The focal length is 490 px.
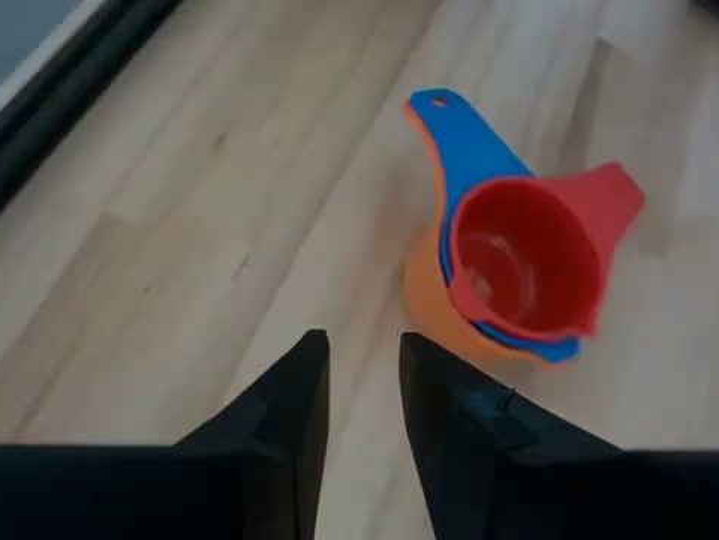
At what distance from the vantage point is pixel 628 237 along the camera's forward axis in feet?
1.041

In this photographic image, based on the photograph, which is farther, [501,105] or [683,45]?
[683,45]

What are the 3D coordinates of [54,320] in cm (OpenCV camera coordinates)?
(-13.5, 2.2, 20.5)

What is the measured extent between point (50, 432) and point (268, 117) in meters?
0.186

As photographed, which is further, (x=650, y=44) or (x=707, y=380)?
(x=650, y=44)

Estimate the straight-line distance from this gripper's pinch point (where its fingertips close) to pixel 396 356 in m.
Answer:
0.141

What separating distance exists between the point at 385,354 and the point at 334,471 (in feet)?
0.200

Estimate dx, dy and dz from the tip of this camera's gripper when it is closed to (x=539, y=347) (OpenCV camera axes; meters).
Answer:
(0.074, 0.013, 0.102)

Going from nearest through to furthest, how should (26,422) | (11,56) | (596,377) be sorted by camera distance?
(26,422) → (11,56) → (596,377)

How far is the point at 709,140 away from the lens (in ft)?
1.212

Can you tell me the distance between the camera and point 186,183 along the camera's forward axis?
242 mm

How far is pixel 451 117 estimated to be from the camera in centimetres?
24.3

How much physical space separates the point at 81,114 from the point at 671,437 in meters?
0.363

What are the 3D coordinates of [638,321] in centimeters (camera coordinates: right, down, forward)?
(16.7, 3.1, 30.0)

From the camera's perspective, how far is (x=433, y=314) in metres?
0.235

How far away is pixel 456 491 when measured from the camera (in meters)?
0.076

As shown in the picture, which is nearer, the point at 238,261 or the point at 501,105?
the point at 238,261

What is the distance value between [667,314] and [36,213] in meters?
0.356

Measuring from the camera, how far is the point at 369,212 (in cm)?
26.8

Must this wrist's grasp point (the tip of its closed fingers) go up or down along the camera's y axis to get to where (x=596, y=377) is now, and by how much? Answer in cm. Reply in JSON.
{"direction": "down", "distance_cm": 4.0}

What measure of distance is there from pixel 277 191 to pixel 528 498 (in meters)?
0.219

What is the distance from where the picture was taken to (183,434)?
20.8cm

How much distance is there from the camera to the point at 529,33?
0.348 m

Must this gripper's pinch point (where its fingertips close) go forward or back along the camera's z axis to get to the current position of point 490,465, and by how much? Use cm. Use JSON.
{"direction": "back", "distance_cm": 4.5}

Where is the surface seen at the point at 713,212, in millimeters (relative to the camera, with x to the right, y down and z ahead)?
(244, -40, 348)

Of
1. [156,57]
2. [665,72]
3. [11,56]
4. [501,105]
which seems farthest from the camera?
[665,72]

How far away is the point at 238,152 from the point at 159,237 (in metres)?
0.063
